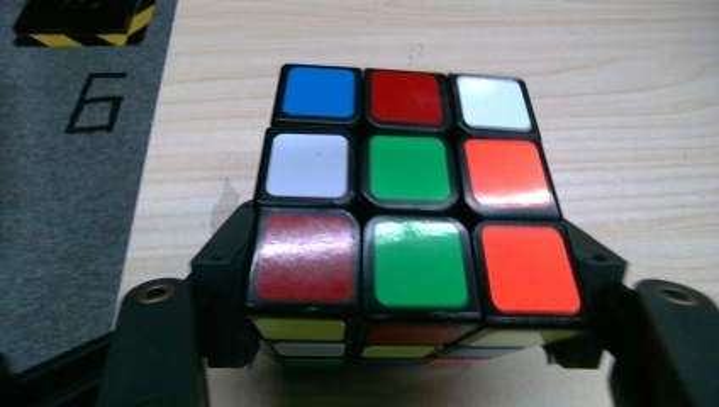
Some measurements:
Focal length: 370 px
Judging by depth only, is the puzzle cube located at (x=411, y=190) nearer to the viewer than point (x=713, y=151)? yes
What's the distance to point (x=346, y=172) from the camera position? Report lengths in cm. about 6.2 cm
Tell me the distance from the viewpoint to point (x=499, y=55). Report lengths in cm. about 17.5 cm
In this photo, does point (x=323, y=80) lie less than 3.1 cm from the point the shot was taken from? no
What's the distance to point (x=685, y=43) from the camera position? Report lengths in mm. about 188 mm
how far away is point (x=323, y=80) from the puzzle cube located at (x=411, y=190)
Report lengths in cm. about 3.0 cm
